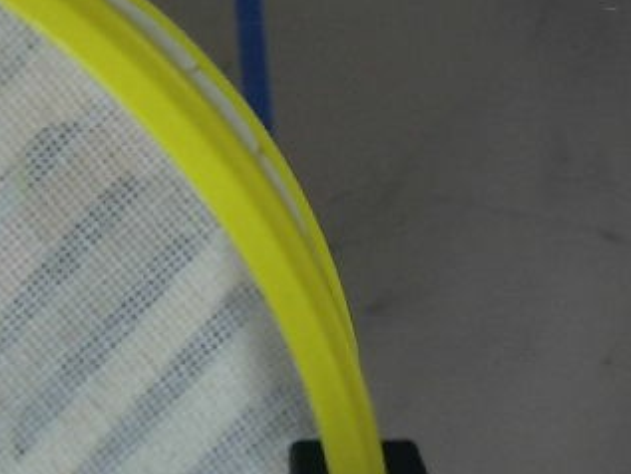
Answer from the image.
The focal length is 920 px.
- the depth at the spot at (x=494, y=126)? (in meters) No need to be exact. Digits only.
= 0.35
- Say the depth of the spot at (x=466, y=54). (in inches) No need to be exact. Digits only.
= 14
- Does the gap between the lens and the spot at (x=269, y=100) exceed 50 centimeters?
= No.
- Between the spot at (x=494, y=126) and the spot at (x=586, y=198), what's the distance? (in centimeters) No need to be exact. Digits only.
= 5
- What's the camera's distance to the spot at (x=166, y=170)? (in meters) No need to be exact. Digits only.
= 0.18
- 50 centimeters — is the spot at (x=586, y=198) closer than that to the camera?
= Yes.
